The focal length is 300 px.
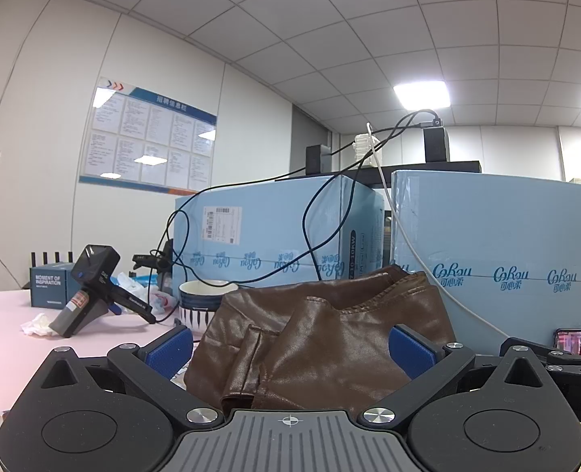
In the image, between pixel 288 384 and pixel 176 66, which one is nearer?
pixel 288 384

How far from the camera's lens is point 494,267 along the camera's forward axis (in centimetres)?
32.8

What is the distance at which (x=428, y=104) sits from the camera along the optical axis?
9.929 ft

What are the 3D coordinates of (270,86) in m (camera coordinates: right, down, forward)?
(-0.223, -1.683, 3.089)

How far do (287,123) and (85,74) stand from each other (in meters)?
2.382

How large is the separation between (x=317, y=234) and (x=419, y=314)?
8.68 inches

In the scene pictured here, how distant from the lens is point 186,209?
2.236 feet

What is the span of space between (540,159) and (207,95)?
3952mm

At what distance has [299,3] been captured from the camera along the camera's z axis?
1.744 metres

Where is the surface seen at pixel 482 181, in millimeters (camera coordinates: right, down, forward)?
(256, -77, 340)

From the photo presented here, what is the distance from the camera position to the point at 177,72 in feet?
7.098

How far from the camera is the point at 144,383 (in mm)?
69

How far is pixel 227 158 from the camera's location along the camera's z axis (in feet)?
8.906

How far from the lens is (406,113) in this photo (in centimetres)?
342.1

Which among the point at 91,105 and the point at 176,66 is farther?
the point at 176,66

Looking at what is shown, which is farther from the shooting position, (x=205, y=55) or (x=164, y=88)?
(x=205, y=55)

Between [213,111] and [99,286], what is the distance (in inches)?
96.28

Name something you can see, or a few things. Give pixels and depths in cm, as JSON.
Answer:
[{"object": "brown leather jacket", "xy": [331, 331], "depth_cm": 27.9}]
